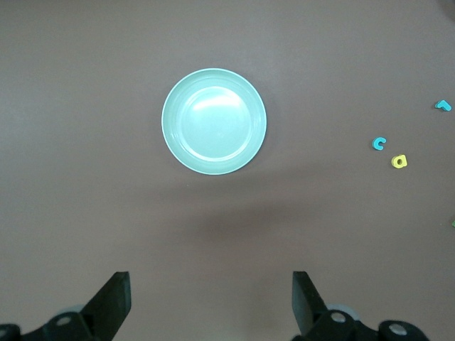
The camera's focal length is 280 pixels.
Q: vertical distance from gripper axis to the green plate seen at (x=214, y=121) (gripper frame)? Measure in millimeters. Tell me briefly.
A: It's 131 millimeters up.
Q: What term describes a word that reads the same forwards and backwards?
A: Such a word is called a palindrome.
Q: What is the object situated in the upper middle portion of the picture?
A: It is a round, pale turquoise plate.
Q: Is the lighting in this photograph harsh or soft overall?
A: The lighting is soft overall, with faint, diffuse shadows on the surface.
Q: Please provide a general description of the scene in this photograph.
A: A pale turquoise plate rests on a plain greyish-brown surface, with a few small, colourful letter-shaped pieces lying to the right. Two dark gripper fingers extend into view along the bottom edge.
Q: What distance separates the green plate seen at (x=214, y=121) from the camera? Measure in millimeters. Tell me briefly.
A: Close to 535 millimeters.
